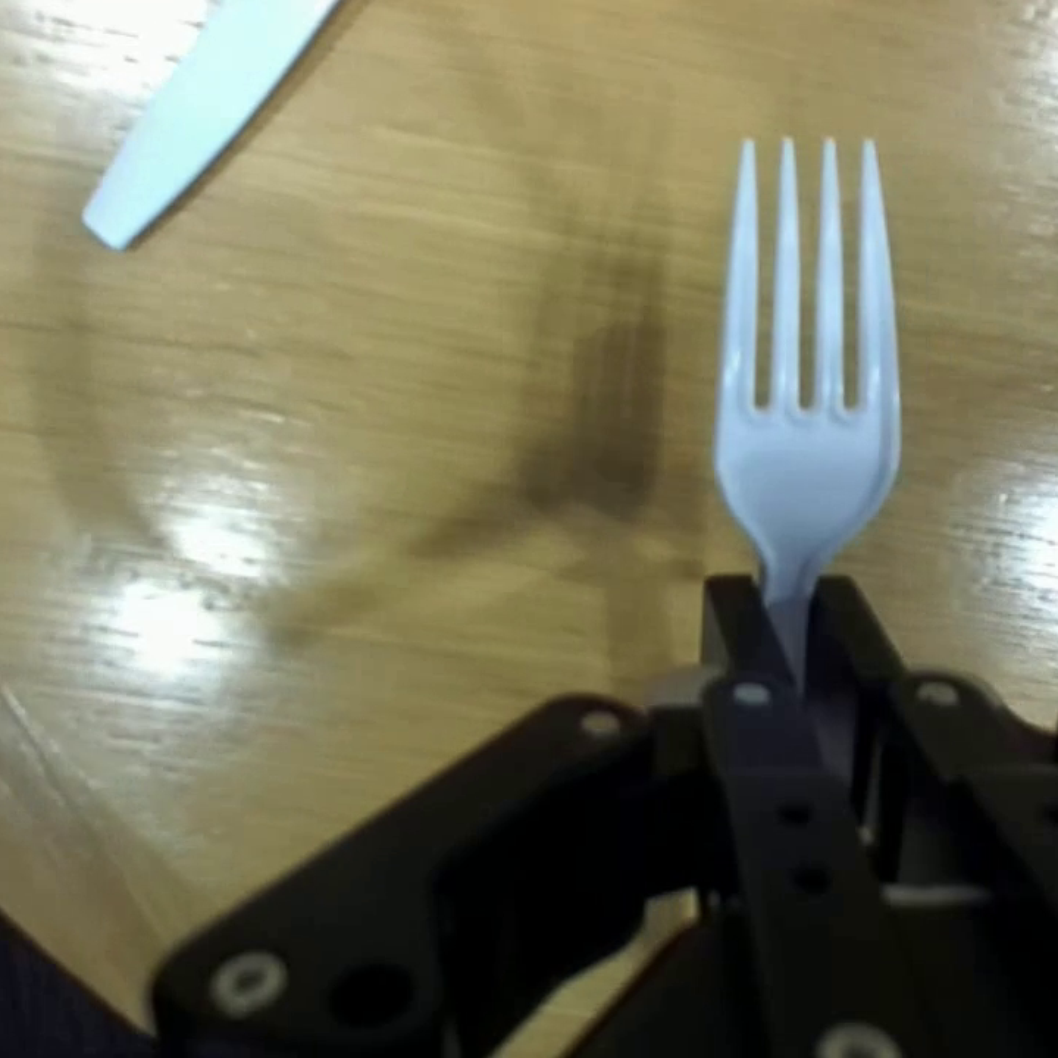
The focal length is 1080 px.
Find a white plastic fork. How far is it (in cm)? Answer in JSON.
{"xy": [810, 456], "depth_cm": 16.2}
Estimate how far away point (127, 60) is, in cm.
16.5
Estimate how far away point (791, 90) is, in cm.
17.2
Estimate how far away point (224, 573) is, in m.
0.188
